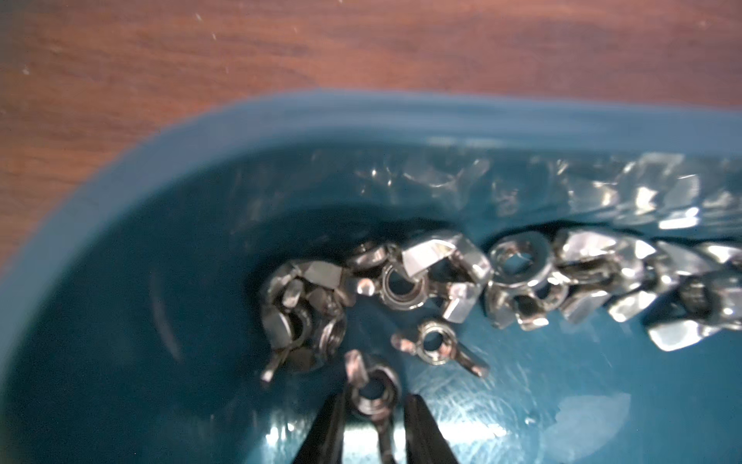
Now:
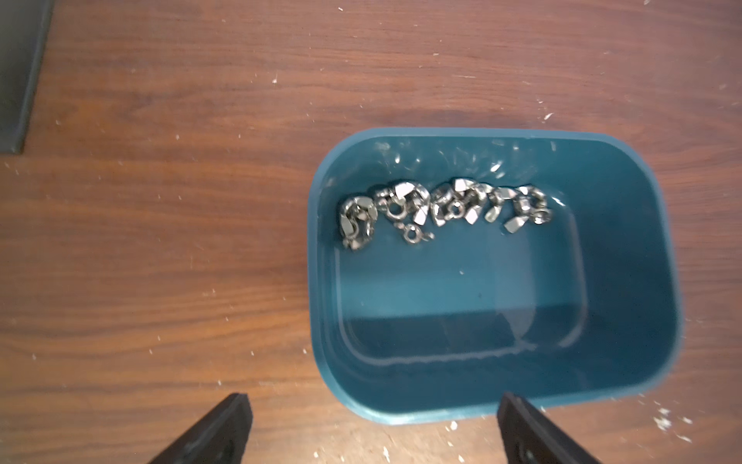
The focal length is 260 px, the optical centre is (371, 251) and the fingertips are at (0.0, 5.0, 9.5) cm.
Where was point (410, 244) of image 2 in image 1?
[428, 362]
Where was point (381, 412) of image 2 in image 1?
out of view
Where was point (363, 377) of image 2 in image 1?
out of view
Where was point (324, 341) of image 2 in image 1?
out of view
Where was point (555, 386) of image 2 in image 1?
out of view
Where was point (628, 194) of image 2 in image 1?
out of view
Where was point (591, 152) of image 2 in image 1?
out of view
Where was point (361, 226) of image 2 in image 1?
[313, 324]
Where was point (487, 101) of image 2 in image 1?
out of view
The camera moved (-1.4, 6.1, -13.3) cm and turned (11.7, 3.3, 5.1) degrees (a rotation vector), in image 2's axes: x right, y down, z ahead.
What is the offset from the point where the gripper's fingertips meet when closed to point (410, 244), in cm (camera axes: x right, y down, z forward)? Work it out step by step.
Match in image 1: (428, 362)
Lens distortion: small
With the camera's turn undone = (428, 362) rotated by (-11.7, -3.3, -5.1) degrees = (431, 424)
Disparity in y = 424 - 244 = 180 px
Pixels from centre = 424 - 251 = 173 px
Depth = (focal length * move down - pixels from centre * move ahead) / disparity = (260 * 6.1 - 173 * (-13.3)) / 180 = (1586 - (-2300.9)) / 180 = 3886.9 / 180 = 21.6 cm
Right of the camera = (x - centre x) * depth / focal length = (410 - 371) * 21.6 / 260 = 3.2 cm
Down from the camera = (y - centre y) * depth / focal length = (244 - 251) * 21.6 / 260 = -0.6 cm
Offset = (right, down, depth) - fingertips = (3.2, -0.6, 21.6) - (0.0, 5.0, 9.5) = (3.2, -5.6, 12.1) cm
Between the fingers? no
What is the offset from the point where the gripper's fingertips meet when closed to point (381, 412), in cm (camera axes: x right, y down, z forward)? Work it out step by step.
Match in image 1: out of view, so can't triangulate
Depth: about 14.1 cm
Right of the camera: about 0.5 cm
Down from the camera: about 8.1 cm
Offset = (right, down, depth) - fingertips = (0.5, 8.1, 14.1) - (0.0, 5.0, 9.5) = (0.5, 3.1, 4.6) cm
Between the fingers? no
